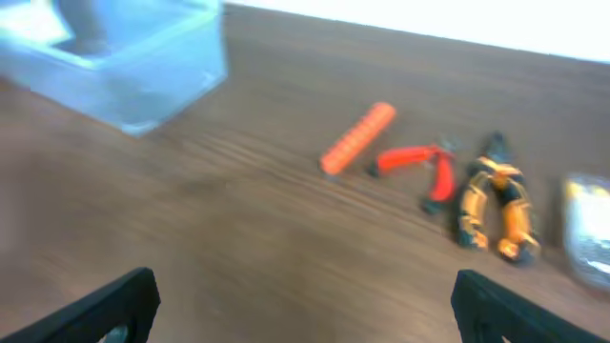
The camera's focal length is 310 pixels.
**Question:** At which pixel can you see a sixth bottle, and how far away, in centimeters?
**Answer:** This photo doesn't show any sixth bottle.

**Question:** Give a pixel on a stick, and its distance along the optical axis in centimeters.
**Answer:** (357, 138), 32.0 cm

